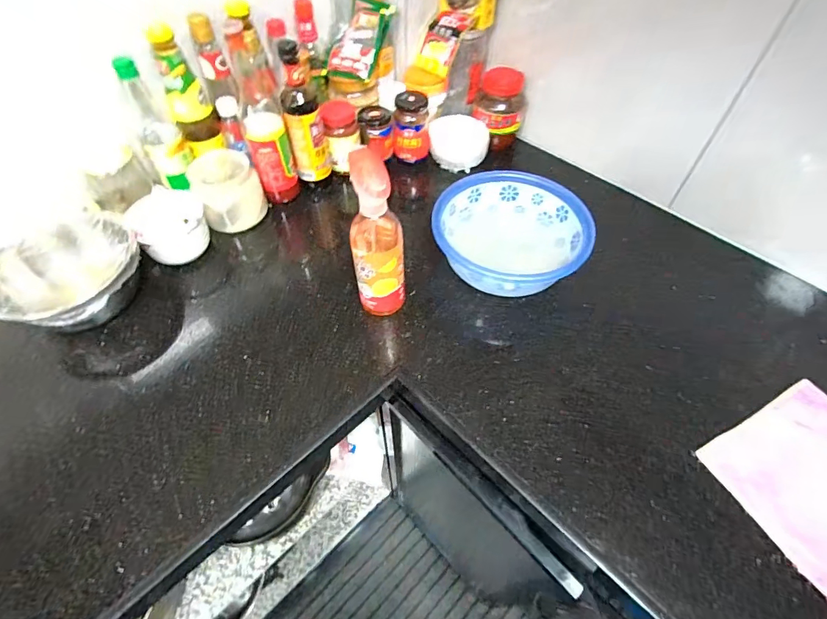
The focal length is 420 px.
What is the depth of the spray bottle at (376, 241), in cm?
56.6
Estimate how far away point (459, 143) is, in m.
0.818
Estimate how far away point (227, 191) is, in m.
0.698
